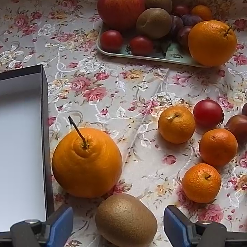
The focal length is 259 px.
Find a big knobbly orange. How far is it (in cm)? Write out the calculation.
Pixel: (86, 159)
Endpoints: (54, 149), (120, 177)
Size in the image = sqrt((120 - 54)**2 + (177 - 149)**2) = 72 px
Physical size ~ 6.5 cm
Distance from the camera = focal length * physical size / size in the image = 259 * 6.5 / 72 = 23.4 cm
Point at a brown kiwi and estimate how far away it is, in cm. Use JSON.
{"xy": [126, 221], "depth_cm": 20.6}
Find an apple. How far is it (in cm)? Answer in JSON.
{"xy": [121, 7], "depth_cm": 33.2}
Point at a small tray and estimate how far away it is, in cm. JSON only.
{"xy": [158, 55], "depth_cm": 35.9}
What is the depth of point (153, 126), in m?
0.302
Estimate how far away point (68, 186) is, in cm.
23.2
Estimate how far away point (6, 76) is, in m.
0.295
